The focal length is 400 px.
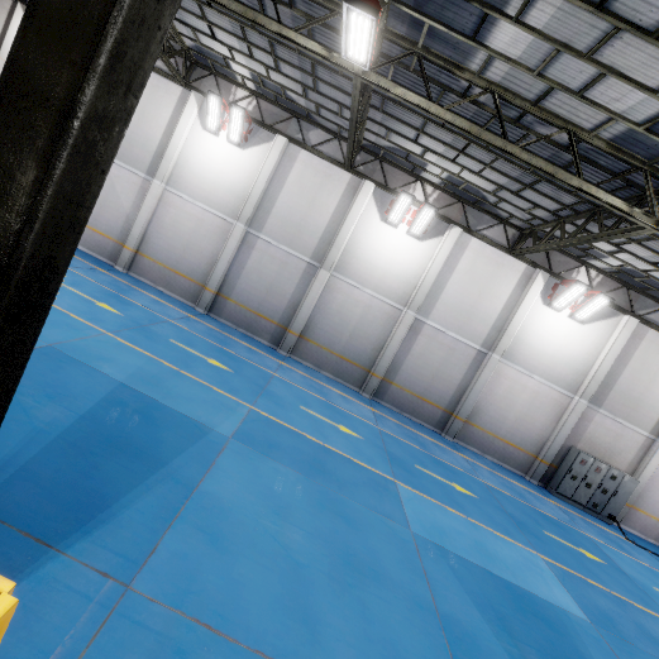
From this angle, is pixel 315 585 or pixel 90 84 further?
pixel 315 585

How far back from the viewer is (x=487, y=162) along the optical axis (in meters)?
12.9

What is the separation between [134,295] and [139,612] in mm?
12551

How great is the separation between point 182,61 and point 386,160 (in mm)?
8962

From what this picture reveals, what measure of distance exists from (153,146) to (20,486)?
52.5ft

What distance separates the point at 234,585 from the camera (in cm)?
461

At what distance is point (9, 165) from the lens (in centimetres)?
191

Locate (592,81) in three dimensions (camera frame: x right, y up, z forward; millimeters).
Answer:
(4885, 4619, 7787)

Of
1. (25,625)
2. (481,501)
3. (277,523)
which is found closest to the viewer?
(25,625)

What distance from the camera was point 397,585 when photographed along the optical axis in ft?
20.3

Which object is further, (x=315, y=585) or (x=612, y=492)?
(x=612, y=492)

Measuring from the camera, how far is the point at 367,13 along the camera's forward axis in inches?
256

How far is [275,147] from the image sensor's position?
53.9 ft

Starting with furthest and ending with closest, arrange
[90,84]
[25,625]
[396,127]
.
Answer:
[396,127] → [25,625] → [90,84]

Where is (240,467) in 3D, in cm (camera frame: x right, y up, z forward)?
(-158, -244, 707)

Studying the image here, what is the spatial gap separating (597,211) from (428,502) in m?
9.60

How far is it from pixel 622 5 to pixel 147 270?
16612mm

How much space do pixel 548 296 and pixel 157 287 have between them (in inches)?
651

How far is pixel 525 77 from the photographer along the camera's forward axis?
8.58m

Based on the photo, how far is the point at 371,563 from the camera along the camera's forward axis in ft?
20.8

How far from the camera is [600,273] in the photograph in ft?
56.2

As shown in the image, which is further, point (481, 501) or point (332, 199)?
point (332, 199)

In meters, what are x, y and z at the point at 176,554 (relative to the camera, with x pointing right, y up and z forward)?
(-1.77, -2.60, 4.59)
